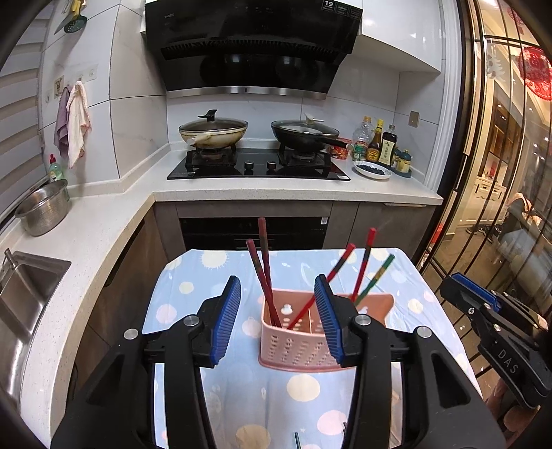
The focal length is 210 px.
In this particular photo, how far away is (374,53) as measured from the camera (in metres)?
0.780

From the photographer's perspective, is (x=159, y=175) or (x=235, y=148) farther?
(x=235, y=148)

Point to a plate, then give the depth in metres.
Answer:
[373, 171], 0.955 metres

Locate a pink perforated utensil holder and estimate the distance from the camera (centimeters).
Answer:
(304, 349), 24.2 centimeters

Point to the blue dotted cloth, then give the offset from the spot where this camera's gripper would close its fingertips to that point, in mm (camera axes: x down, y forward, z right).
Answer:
(300, 397), offset (239, 121, 38)

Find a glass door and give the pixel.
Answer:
(500,173)

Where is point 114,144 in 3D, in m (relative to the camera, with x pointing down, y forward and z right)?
(-0.284, 0.552, -0.576)

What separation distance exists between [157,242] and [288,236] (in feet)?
1.758

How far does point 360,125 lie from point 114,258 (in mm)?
1412

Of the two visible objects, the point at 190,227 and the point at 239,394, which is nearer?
the point at 239,394

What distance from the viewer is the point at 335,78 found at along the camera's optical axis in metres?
1.009

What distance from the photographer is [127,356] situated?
0.171 feet

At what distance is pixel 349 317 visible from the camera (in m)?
0.080

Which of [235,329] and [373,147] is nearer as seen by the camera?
[235,329]

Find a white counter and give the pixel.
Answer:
(242, 188)

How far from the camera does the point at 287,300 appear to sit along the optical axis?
0.904 ft

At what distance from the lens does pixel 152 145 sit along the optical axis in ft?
2.886

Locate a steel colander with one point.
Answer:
[45,211]

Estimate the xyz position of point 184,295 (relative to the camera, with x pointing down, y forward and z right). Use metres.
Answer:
(0.149, 0.401, -0.194)

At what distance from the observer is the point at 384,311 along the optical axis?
0.272 m

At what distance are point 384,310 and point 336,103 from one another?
120.8cm

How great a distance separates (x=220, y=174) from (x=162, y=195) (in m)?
0.244

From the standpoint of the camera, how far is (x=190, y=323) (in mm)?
75
